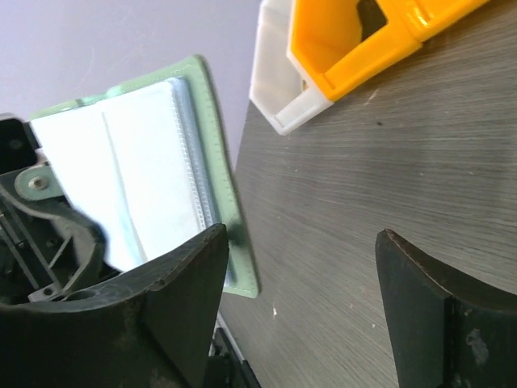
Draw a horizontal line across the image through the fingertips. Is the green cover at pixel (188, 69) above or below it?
above
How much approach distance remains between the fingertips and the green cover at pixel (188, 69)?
3.9 cm
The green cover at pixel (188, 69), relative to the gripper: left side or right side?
left
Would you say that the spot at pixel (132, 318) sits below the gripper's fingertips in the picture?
yes
